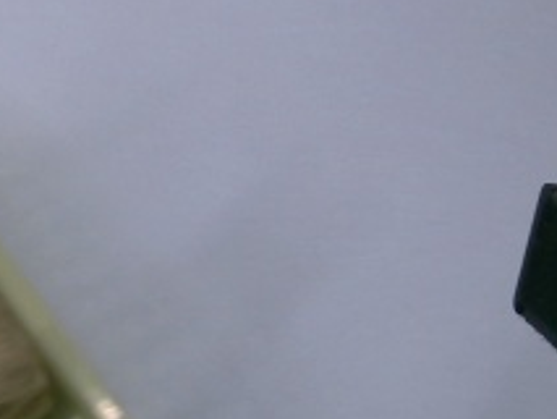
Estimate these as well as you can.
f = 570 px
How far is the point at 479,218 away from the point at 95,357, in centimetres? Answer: 16.2 centimeters.
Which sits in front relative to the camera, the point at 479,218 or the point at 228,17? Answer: The point at 479,218.
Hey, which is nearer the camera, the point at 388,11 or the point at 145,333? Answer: The point at 145,333.
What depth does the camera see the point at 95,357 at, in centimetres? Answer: 19.6 centimeters.
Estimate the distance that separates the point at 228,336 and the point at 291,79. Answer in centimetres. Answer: 12.8 centimeters.
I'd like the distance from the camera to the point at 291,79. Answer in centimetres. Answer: 27.2 centimeters.
